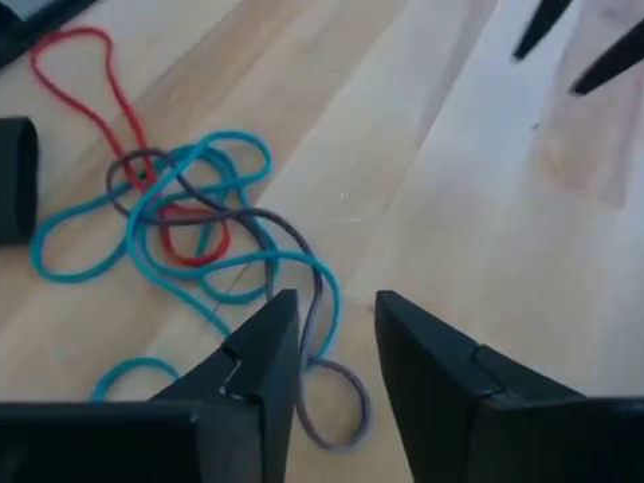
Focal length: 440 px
Query: How much distance separates the camera from pixel (352, 50)? Roughly is fine. Tell me briefly.
Result: The image puts pixel (352, 50) at a depth of 0.22 m.
Query: How much distance separates the camera from pixel (470, 234)? Roughly is fine. Tell me briefly.
Result: The image puts pixel (470, 234) at a depth of 0.17 m.
Query: How much distance separates the camera from pixel (566, 360)? Roughly is fine. Tell me briefly.
Result: The image puts pixel (566, 360) at a depth of 0.15 m.
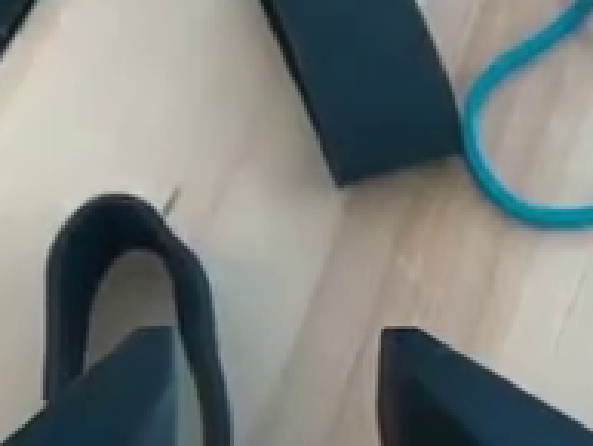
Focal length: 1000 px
Query: How much distance separates the camera from pixel (253, 146)? Roughly is fine. Tell me briefly.
Result: The image puts pixel (253, 146) at a depth of 0.16 m.
Query: How much distance separates the camera from pixel (66, 235)? Roughly is fine. Tell me briefly.
Result: The image puts pixel (66, 235) at a depth of 0.13 m.
Query: How much distance separates the camera from pixel (176, 44)? Roughly is fine. Tell me briefly.
Result: The image puts pixel (176, 44) at a depth of 0.17 m.
